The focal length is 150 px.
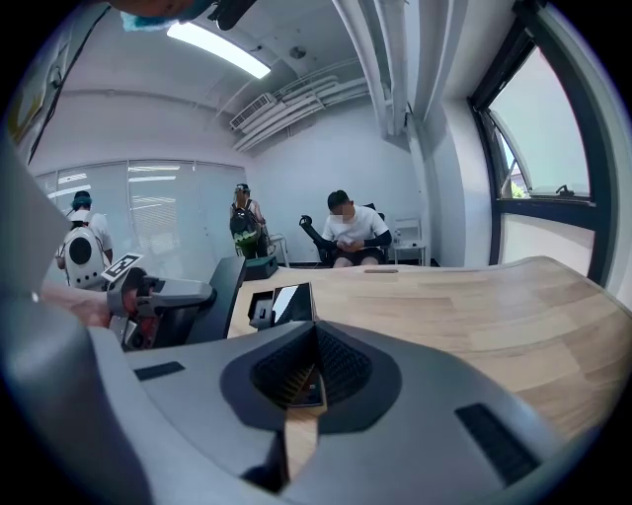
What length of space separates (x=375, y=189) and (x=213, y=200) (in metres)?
2.686

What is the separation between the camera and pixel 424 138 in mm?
1311

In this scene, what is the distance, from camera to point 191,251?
193.8 cm

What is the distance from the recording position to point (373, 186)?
202.3 centimetres

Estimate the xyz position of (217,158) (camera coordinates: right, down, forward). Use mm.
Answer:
(-1848, -1695, 2238)

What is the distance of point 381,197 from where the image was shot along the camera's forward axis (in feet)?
6.609

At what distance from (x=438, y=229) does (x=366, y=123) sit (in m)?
1.821

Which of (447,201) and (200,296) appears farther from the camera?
(447,201)

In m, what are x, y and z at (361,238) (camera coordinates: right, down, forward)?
(0.405, -0.095, 1.302)

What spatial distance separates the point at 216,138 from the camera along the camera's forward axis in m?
2.149

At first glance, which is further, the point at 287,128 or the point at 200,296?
the point at 287,128

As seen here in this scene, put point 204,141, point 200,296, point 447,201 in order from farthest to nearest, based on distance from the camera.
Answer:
point 204,141 → point 447,201 → point 200,296

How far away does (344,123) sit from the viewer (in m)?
1.923

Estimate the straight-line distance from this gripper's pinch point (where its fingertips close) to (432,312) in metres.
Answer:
0.281

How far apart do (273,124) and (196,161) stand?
4.758ft

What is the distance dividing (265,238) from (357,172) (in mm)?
1686

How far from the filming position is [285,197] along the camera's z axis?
273.6 cm

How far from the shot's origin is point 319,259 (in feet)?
9.048

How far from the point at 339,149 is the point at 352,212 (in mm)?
1562

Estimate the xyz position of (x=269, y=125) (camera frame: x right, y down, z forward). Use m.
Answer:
(-0.820, -2.127, 2.081)

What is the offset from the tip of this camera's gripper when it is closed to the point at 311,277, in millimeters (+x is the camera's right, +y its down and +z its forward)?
(-12, 52, 429)

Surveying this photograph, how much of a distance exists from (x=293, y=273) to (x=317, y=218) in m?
2.043

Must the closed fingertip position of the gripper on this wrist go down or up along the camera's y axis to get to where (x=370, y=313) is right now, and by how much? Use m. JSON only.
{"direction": "down", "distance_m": 0.083}

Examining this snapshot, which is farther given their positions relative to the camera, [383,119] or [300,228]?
[300,228]

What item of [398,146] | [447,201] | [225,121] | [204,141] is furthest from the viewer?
[225,121]

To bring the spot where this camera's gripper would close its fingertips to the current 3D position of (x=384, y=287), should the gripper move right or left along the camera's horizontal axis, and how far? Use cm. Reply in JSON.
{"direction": "right", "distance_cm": 19.0}

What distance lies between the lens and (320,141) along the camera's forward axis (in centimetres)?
217.3
